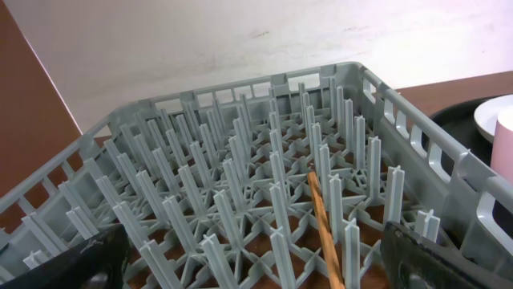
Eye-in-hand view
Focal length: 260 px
[request] What is the fingertip distance to the pink cup at (498,164)?
[reply] 30.7cm.
